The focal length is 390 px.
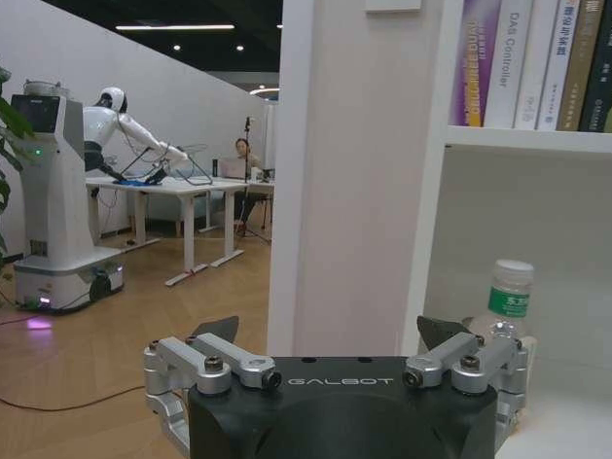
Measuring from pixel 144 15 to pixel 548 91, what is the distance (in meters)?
6.589

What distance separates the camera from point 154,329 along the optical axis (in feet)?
7.264

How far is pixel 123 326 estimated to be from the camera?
223.0cm

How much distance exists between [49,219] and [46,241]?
5.42 inches

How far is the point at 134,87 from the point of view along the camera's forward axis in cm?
435.2

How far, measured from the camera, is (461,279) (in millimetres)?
636

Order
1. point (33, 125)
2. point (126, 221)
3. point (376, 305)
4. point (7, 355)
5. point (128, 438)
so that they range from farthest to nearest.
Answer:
point (126, 221), point (33, 125), point (7, 355), point (128, 438), point (376, 305)

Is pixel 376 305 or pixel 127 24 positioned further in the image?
pixel 127 24

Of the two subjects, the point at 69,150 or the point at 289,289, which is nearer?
the point at 289,289

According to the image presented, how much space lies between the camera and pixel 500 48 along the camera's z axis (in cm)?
41.1

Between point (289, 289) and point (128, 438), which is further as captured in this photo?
point (128, 438)

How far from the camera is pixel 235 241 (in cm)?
434.6

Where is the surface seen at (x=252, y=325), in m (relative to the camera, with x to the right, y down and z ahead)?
(-0.331, 0.595, 2.360)

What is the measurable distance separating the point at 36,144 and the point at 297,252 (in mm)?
2139

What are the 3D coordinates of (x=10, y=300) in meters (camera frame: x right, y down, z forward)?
(-1.910, 0.463, 2.455)

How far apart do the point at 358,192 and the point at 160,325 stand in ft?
6.493

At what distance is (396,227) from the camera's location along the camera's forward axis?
0.660 metres

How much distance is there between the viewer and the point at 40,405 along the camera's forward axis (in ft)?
5.026

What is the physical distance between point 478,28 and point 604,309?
47.9 centimetres

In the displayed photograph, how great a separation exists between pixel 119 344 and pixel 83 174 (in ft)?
3.539

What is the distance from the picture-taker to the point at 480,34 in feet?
1.359

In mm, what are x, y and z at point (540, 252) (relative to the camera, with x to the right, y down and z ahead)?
(372, 36, 599)

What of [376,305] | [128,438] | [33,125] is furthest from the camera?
[33,125]
